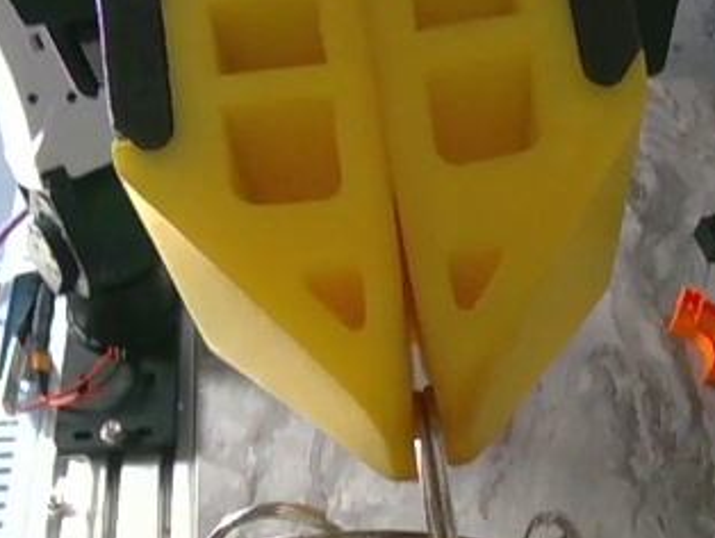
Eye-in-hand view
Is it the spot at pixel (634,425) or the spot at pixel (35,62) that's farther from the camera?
spot at pixel (634,425)
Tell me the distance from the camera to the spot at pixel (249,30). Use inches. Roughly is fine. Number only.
3
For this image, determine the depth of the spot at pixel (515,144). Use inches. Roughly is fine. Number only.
4
